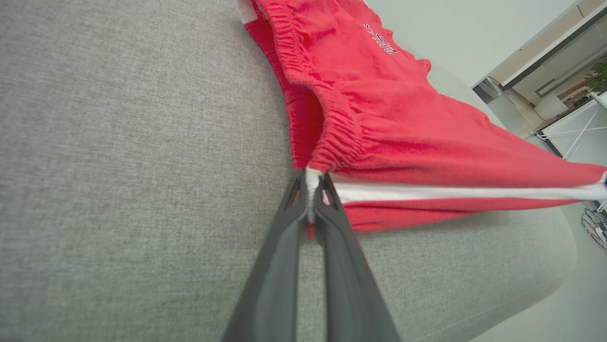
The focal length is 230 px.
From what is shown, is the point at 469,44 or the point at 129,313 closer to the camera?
the point at 129,313

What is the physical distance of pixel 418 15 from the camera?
0.740m

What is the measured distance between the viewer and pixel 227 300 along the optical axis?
100 mm

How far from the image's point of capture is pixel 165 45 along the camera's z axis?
139 mm

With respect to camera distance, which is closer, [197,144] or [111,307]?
[111,307]

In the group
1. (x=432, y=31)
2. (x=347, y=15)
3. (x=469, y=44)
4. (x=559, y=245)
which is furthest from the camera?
(x=469, y=44)

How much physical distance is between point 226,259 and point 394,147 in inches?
4.78

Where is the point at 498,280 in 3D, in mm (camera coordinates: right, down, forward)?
(182, 110, 210)

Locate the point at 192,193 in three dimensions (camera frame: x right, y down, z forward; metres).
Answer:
(-0.054, 0.014, 0.110)

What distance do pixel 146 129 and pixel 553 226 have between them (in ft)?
1.763

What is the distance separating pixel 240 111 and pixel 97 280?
0.104m

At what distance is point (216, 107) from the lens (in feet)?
0.448

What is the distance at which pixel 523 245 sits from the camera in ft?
0.859

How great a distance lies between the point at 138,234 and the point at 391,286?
14.4cm

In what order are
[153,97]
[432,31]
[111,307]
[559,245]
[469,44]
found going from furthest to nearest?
[469,44] > [432,31] > [559,245] > [153,97] > [111,307]

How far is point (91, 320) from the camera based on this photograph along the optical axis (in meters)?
0.077

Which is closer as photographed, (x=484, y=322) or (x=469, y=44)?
(x=484, y=322)

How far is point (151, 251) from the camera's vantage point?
0.094m

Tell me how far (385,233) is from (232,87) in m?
0.142

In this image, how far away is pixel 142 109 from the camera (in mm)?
115

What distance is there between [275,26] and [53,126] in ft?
0.449

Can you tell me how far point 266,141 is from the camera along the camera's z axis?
0.468ft

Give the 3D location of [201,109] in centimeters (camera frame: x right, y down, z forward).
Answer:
(-5.9, -3.1, 13.1)
